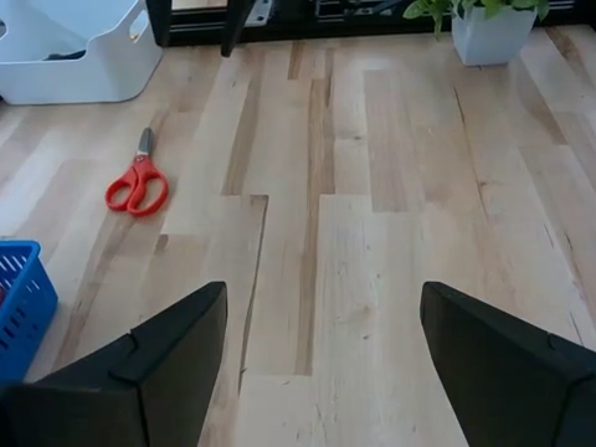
camera depth of the spot at pixel x=282, y=304 - 28 cm
distance between the spot at pixel x=212, y=50 and the spot at pixel x=544, y=68 - 39 cm
camera depth of the spot at pixel x=195, y=189 - 36 cm
relative depth the spot at pixel x=544, y=68 wrt the spot at pixel x=298, y=419 - 21 cm
the spot at pixel x=537, y=412 observed depth - 7 cm
distance camera to the spot at pixel x=514, y=185 - 34 cm
the spot at pixel x=212, y=50 z-depth - 53 cm
